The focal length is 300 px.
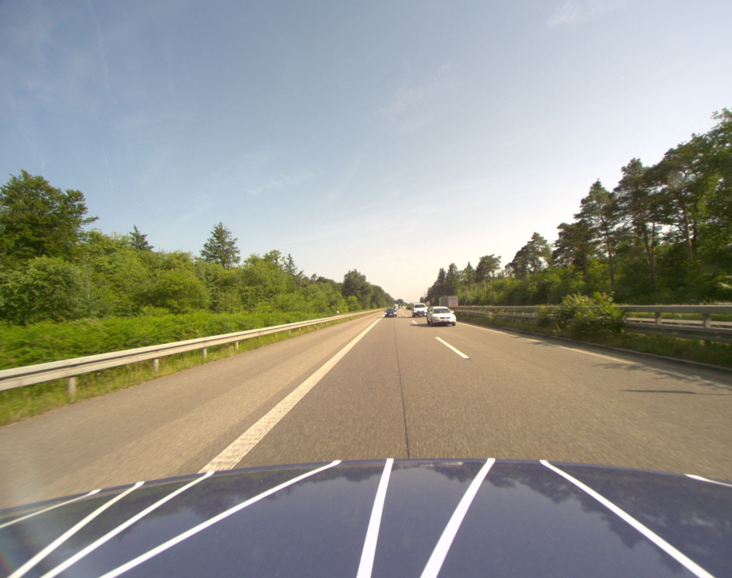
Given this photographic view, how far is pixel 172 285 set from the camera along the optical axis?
96.6 feet

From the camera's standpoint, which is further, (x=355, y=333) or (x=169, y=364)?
(x=355, y=333)

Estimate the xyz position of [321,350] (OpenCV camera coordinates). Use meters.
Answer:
(-1.75, 2.53, 12.22)

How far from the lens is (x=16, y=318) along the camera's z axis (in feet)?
83.3

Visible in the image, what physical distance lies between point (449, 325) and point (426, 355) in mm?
13524

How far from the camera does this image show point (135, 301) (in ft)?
113

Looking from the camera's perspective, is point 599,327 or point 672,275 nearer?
point 599,327

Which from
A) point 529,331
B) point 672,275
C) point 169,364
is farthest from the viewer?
point 672,275

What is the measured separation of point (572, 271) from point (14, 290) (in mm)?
82097

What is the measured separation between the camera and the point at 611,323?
9.05 meters

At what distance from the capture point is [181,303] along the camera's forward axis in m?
29.5

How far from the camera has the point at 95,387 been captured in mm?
6598

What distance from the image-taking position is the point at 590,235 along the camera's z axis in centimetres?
4544

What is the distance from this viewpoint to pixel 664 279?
3566cm

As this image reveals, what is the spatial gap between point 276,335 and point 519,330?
12.7 meters

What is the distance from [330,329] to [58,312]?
21345mm

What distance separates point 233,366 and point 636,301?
158ft

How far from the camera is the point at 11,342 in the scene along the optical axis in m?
6.34

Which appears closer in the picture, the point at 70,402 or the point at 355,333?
the point at 70,402

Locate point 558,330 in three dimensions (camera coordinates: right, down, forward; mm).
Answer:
(8152, 1782, 11866)

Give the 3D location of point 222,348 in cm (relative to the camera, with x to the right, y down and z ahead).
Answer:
(-539, 232, 1175)

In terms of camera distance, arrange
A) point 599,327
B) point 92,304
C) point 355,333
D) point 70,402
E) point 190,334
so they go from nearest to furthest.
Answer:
point 70,402 < point 599,327 < point 190,334 < point 355,333 < point 92,304

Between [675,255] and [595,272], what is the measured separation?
23.0 meters
